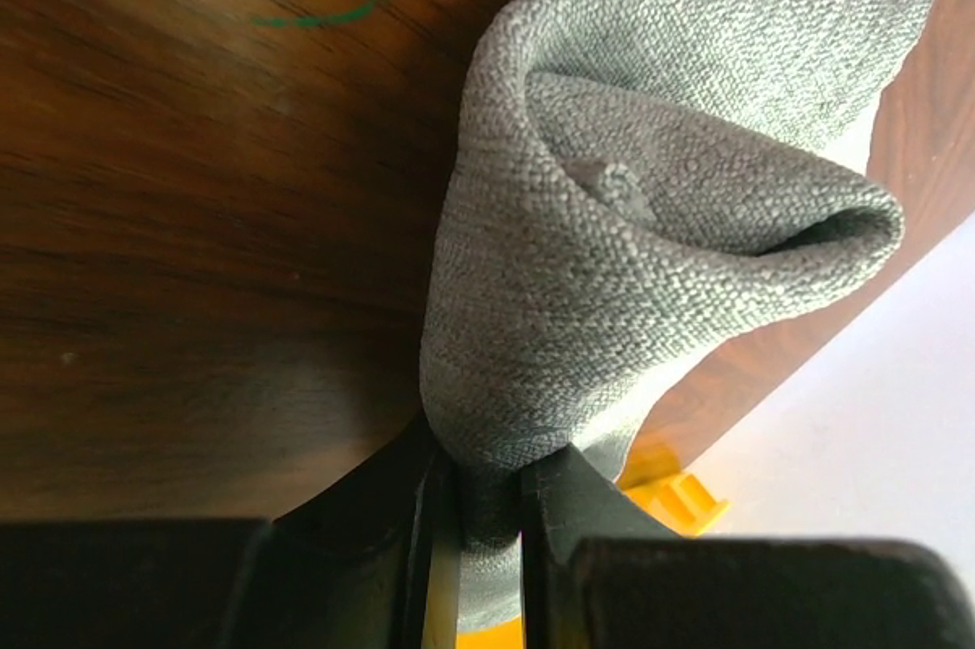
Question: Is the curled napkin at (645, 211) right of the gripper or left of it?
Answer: right

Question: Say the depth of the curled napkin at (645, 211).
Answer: 3.4 inches

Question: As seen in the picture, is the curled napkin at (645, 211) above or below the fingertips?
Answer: above

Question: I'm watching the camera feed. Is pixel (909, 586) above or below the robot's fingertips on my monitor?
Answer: below

